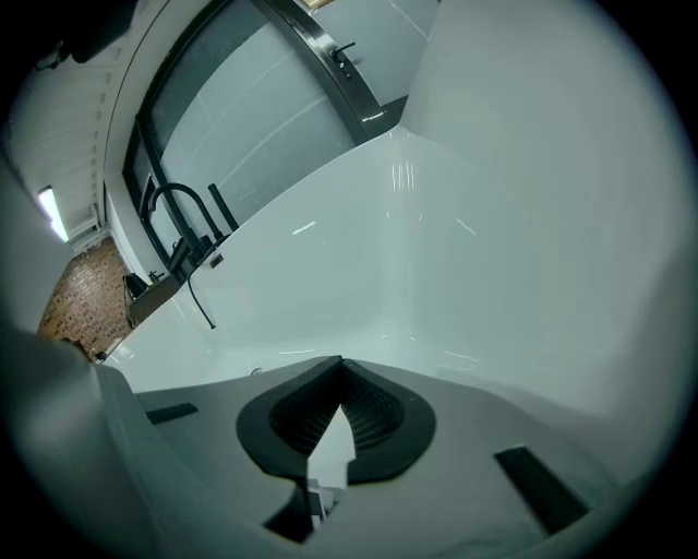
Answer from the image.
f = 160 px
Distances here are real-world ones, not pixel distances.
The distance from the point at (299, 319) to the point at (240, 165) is 105.3 cm.
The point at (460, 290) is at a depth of 32.0 cm.
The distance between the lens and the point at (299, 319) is 51.7 cm.
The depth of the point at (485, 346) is 31.1 cm.
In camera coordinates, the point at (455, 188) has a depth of 26.7 cm.
